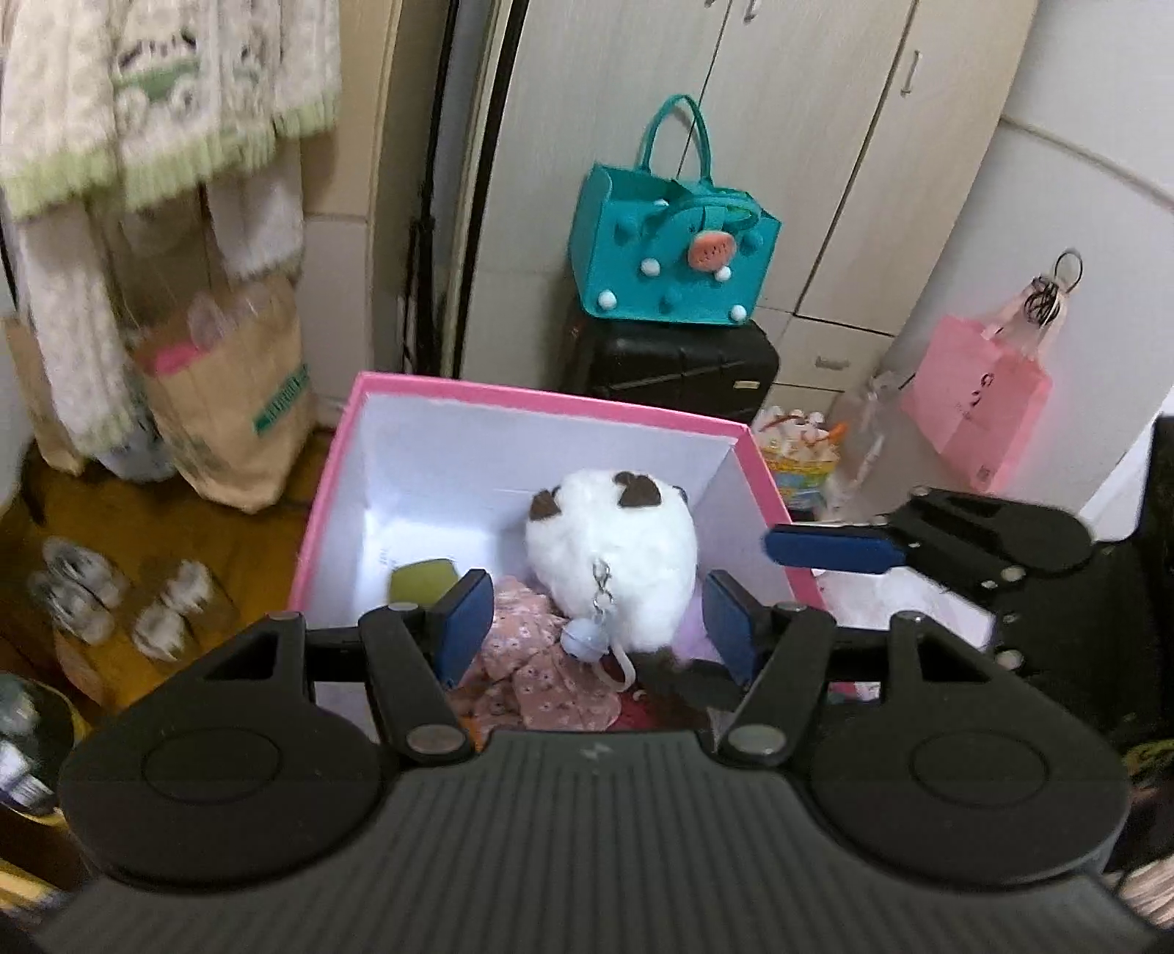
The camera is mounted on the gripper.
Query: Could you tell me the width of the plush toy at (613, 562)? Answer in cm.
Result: 7.1 cm
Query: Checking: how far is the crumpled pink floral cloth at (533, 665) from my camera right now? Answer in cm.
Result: 20.3 cm
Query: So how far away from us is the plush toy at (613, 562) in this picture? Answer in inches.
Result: 8.7 in
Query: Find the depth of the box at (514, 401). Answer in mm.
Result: 263 mm
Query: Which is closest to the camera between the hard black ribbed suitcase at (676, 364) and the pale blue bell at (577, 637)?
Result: the pale blue bell
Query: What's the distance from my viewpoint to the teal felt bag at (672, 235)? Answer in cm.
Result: 73.6 cm
